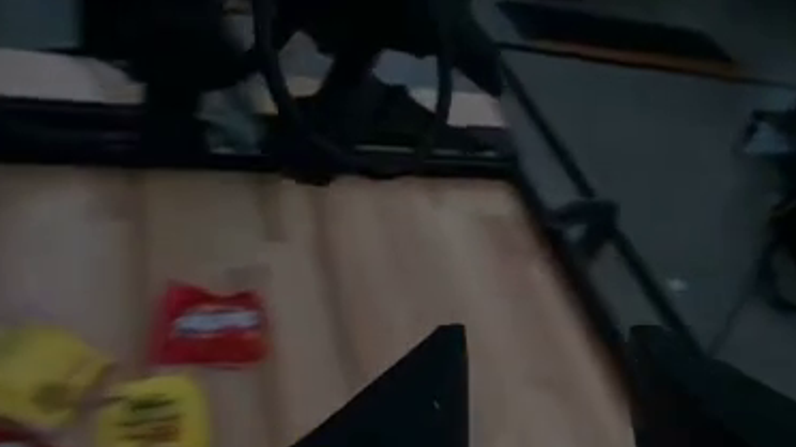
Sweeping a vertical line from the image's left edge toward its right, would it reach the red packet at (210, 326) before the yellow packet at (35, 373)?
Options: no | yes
no
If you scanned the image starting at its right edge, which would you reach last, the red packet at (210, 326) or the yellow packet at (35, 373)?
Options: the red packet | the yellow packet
the yellow packet
